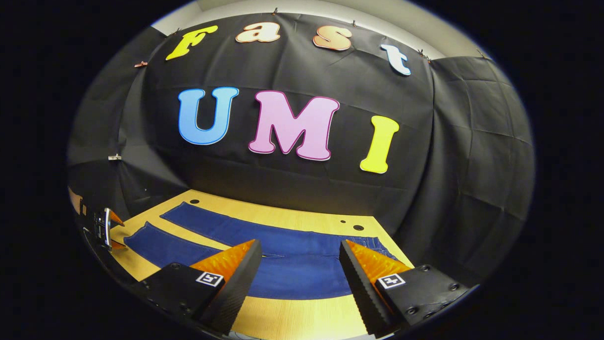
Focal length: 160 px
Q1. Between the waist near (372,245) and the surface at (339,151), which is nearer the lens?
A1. The waist near (372,245)

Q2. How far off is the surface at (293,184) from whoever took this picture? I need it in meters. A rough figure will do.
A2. 0.77 meters

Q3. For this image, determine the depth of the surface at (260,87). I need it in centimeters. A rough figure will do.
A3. 61 centimeters

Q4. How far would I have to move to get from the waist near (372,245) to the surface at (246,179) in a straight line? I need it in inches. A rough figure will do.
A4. 27 inches

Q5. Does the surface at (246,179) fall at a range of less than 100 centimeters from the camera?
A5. Yes

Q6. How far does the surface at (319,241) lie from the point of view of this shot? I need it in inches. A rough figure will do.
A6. 23 inches

